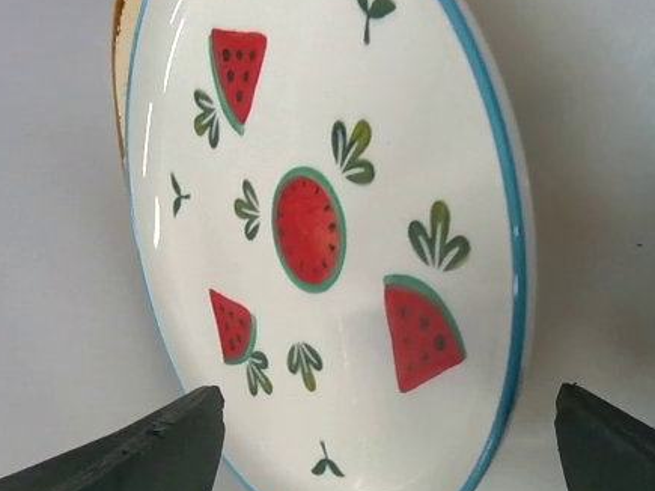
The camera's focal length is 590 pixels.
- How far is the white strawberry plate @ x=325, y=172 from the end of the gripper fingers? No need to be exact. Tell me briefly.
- Roughly 0.07 metres.
